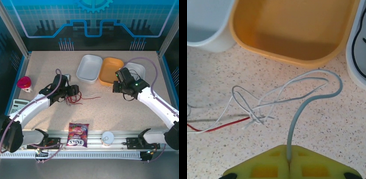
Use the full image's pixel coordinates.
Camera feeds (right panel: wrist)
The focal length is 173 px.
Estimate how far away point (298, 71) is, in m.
0.280
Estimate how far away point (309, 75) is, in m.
0.276
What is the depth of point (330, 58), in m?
0.206
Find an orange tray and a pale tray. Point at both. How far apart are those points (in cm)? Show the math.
Orange tray: pixel (295, 18), depth ≈ 29.0 cm
Pale tray: pixel (363, 56), depth ≈ 26.0 cm
Difference across the image ≈ 12.4 cm
Depth difference = 29.0 - 26.0 = 3.0 cm
Distance = √(difference across the image² + depth difference²) = √(12.4² + 3.0²) = 12.8 cm
